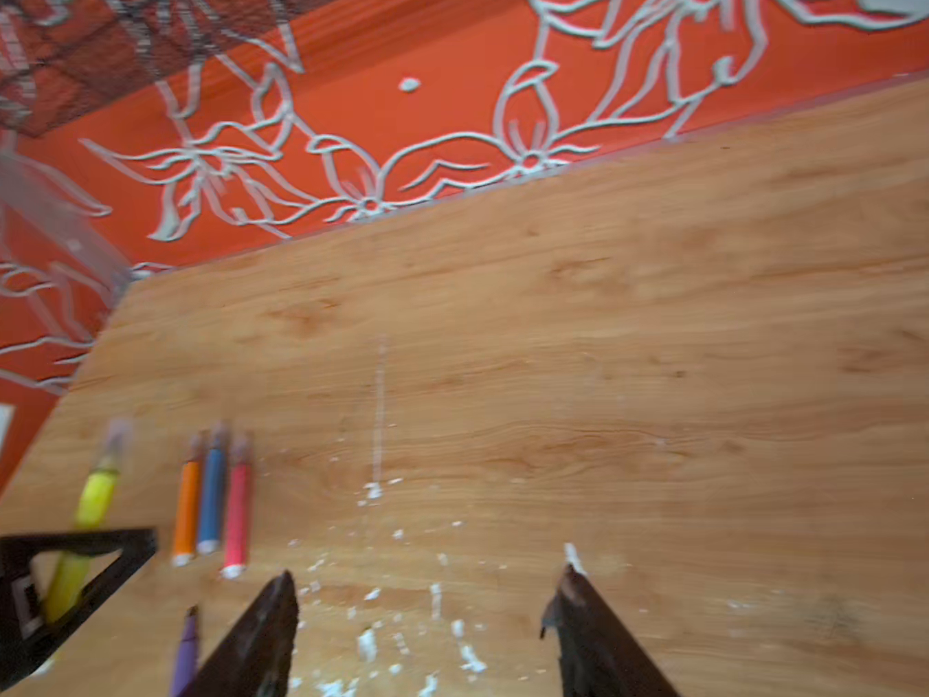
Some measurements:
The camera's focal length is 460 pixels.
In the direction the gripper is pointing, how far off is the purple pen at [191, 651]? Roughly 6.6in.
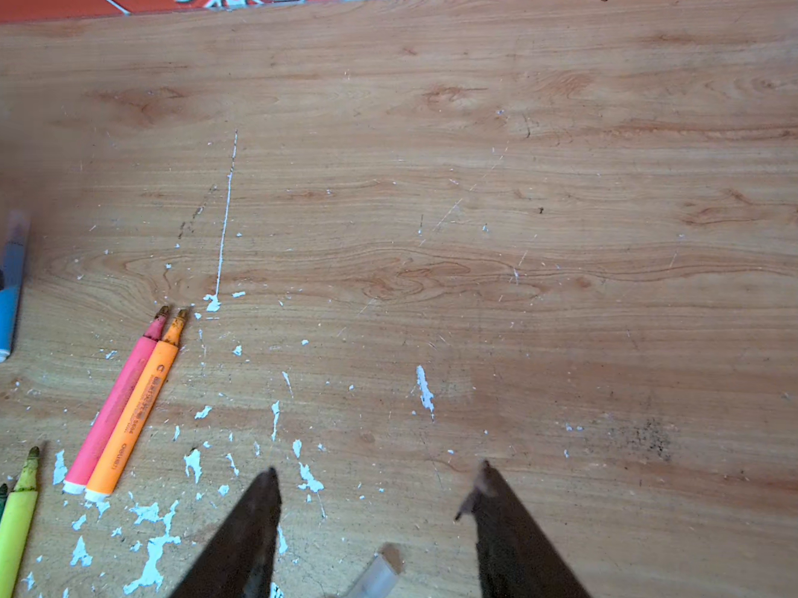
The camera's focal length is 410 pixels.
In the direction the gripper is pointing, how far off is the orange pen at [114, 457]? Roughly 4.8in.
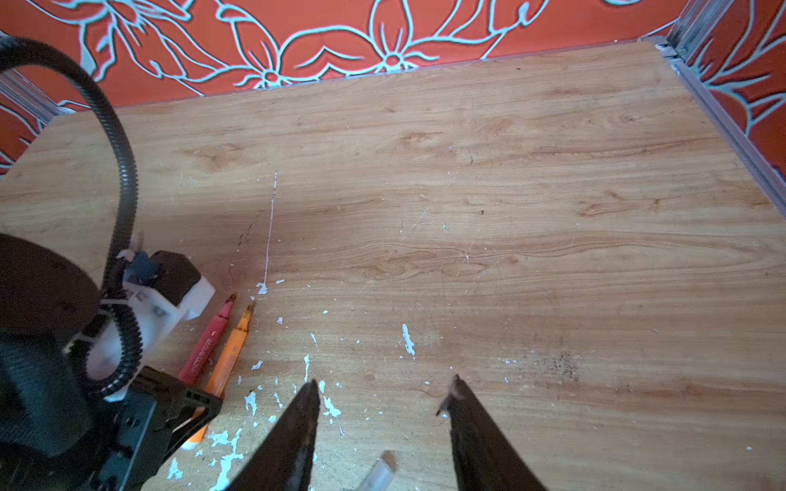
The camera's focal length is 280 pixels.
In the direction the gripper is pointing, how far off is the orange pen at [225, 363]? Roughly 5.3in.
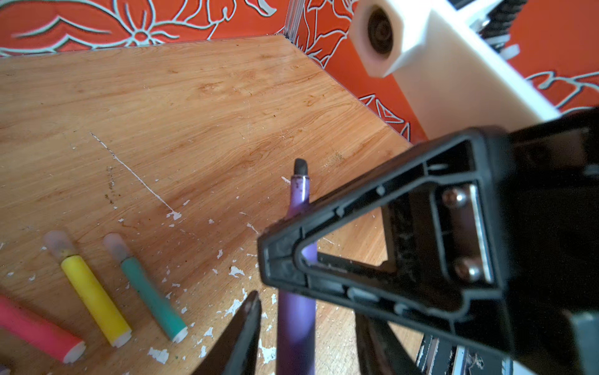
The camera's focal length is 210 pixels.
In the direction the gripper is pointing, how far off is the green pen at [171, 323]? Roughly 2.7in.
